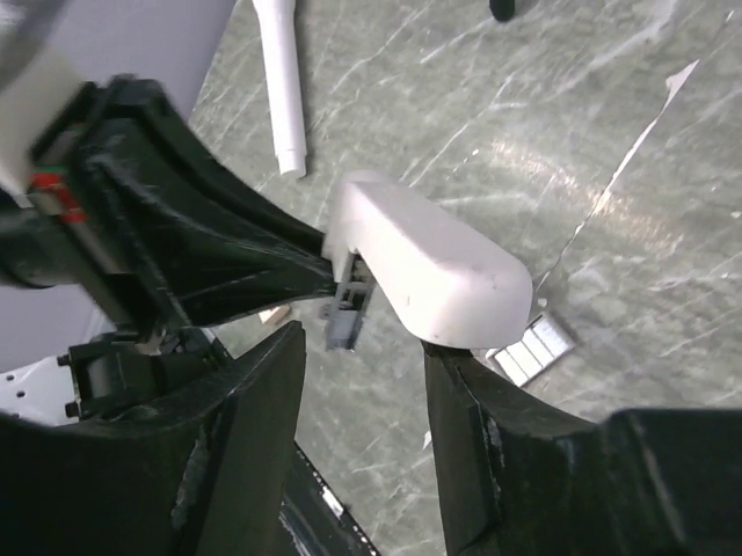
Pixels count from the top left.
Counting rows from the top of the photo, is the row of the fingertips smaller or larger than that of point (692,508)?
Smaller
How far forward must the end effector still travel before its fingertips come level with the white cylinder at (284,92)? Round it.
Around 0.35 metres
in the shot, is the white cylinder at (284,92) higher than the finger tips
Yes
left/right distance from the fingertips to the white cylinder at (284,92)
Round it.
0.09 metres to the left
